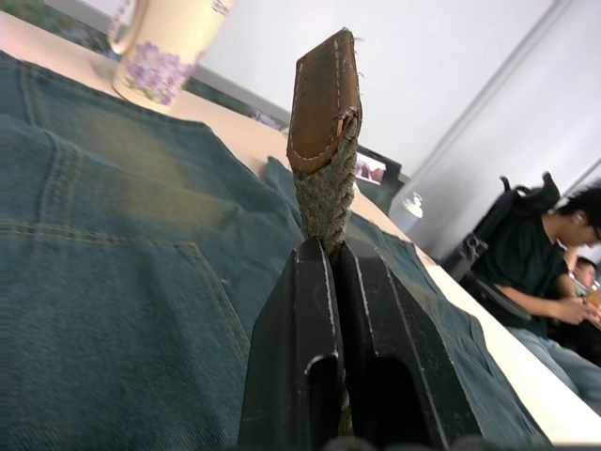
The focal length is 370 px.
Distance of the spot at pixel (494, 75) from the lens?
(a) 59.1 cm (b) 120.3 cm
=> b
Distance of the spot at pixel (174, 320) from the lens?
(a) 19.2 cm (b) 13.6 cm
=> a
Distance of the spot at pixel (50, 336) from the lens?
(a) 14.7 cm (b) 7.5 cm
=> a
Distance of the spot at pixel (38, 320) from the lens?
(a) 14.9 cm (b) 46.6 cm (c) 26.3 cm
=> a
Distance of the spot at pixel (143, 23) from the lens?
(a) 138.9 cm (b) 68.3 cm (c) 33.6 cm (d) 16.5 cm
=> c
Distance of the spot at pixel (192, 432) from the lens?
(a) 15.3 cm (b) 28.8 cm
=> a
